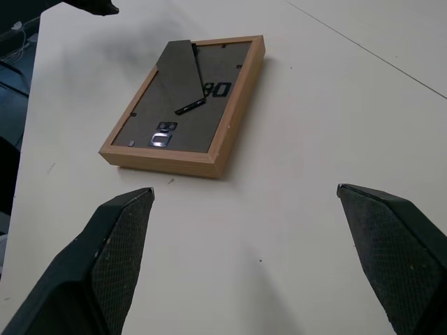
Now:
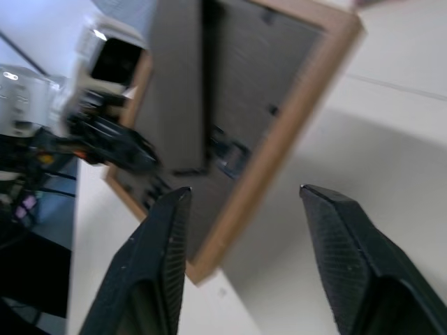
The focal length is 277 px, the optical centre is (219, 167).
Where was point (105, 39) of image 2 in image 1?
out of view
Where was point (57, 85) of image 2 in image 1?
out of view
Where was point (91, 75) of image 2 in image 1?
out of view
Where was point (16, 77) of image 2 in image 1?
out of view
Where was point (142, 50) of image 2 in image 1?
out of view
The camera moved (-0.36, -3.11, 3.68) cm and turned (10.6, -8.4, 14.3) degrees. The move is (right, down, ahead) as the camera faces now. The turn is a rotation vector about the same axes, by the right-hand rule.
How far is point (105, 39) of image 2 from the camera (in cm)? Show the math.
In image 1: out of view, so can't triangulate
Estimated depth ≈ 21.5 cm
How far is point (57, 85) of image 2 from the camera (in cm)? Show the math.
In image 1: out of view, so can't triangulate
Estimated depth ≈ 27.2 cm
